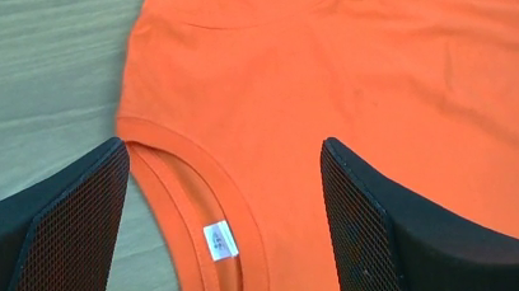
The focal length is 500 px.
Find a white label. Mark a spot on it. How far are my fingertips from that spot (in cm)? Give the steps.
Where the fingertips would meet: at (223, 142), depth ~ 14.9 cm
White label: at (218, 233), depth ~ 36.9 cm
Ahead = object depth - fingertip depth = 36.9 - 14.9 = 22.0 cm
Right of the fingertips ~ -1.3 cm
Down from the fingertips ~ 9.1 cm
Straight-line distance = sqrt(ahead**2 + right**2 + down**2) = sqrt(22.0**2 + (-1.3)**2 + 9.1**2) = 23.8 cm
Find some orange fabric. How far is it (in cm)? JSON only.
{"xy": [491, 93], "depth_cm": 50.4}
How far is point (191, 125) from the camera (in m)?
0.398
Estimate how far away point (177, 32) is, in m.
0.430
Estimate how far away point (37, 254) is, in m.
0.087
